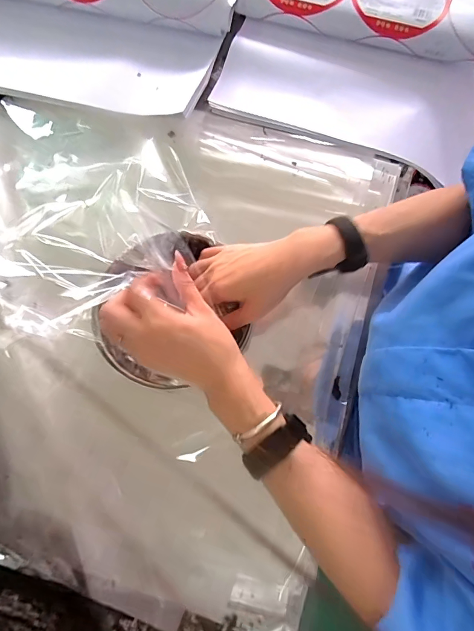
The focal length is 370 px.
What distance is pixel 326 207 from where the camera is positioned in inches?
19.91

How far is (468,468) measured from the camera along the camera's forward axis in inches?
8.91

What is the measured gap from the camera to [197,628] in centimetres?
43.7

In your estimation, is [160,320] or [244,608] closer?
[160,320]

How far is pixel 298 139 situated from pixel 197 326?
347 millimetres

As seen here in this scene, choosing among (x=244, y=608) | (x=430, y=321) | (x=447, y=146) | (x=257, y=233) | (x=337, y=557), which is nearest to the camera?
(x=430, y=321)

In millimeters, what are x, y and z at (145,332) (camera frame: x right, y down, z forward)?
(-79, 12, 350)

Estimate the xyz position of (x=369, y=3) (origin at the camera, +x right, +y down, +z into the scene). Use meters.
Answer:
(0.210, -0.497, 0.525)

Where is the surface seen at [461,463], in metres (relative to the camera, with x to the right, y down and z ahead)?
(0.142, 0.091, 0.231)

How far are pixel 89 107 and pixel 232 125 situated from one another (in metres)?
0.206

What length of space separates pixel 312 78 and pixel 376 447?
541mm

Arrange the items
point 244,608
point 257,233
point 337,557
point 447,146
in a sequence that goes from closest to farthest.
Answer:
point 337,557 < point 244,608 < point 257,233 < point 447,146

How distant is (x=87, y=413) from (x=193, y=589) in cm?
21.9

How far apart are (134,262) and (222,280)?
129 millimetres

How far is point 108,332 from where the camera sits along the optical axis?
1.208ft

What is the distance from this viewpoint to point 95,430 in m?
0.464

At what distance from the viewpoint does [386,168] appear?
0.518 meters

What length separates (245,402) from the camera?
34.7cm

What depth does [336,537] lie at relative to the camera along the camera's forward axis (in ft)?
1.065

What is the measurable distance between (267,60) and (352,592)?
681 millimetres

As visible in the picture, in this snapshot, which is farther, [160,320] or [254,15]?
[254,15]

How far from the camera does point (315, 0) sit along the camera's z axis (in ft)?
1.786
